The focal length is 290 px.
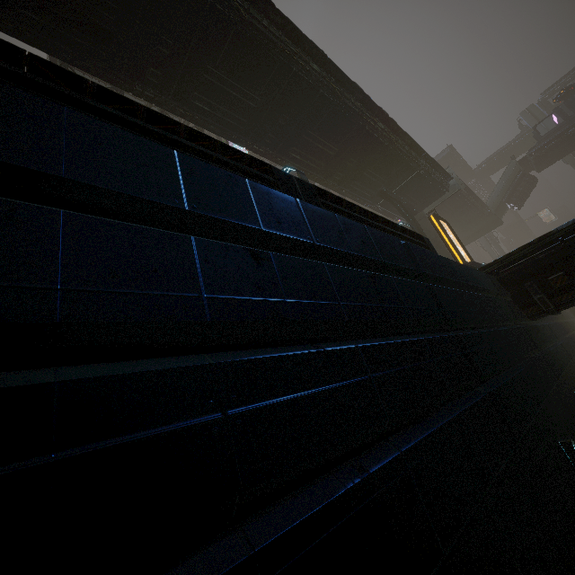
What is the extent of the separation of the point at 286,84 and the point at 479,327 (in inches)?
520

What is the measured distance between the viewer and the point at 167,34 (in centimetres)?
1059

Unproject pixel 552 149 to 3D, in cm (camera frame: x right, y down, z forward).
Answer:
(3264, -1701, 3547)

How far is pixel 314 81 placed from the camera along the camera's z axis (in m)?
13.8

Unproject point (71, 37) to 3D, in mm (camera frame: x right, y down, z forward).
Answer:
(-7445, -8622, 9906)

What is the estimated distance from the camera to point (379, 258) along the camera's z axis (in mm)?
4223

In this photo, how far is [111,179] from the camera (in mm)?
1926

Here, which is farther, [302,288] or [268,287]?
[302,288]

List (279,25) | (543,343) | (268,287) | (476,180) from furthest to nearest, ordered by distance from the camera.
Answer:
(476,180)
(279,25)
(543,343)
(268,287)

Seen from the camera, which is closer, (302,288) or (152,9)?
(302,288)

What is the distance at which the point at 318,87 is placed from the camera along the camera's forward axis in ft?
45.9

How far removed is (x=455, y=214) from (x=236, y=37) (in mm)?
34218

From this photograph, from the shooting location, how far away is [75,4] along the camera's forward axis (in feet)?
29.6

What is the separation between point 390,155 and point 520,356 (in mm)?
16741

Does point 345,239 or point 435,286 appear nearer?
point 345,239

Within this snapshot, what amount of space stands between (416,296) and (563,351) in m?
12.0

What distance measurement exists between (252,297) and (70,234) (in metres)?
1.16

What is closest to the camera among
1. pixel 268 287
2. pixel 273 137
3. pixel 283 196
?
pixel 268 287

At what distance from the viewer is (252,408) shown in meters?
1.72

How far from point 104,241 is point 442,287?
5.53m

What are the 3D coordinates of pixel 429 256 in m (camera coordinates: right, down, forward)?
(3.00, -0.65, 6.05)

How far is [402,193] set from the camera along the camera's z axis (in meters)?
23.8

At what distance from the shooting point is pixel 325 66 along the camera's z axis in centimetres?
1392
